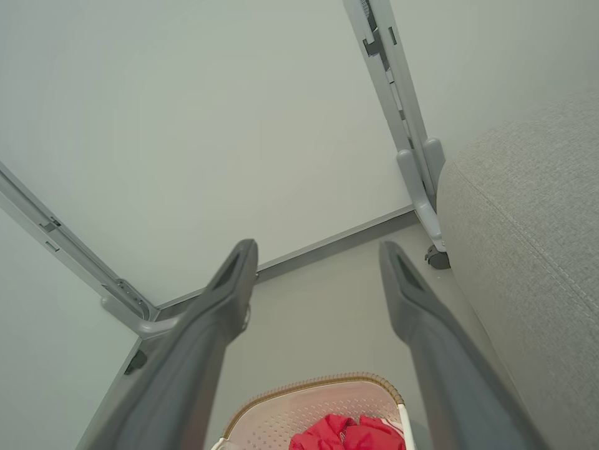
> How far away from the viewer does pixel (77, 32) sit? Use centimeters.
About 63.6 cm
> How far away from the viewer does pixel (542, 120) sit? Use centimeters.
About 36.1 cm
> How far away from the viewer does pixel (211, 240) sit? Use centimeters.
About 92.0 cm
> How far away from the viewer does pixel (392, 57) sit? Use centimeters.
About 64.5 cm
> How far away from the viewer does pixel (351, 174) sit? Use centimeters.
About 79.2 cm
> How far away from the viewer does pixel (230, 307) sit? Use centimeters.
About 8.5 cm
